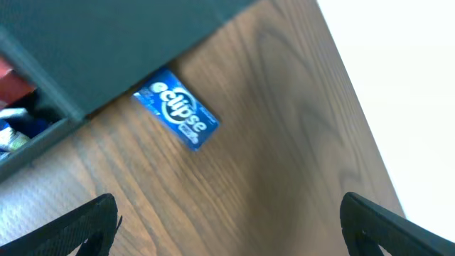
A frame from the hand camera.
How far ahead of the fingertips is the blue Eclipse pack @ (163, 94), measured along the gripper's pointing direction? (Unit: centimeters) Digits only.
12.8
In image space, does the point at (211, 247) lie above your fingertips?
Nope.
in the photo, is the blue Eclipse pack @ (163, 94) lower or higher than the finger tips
Higher.
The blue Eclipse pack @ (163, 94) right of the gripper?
Nope.
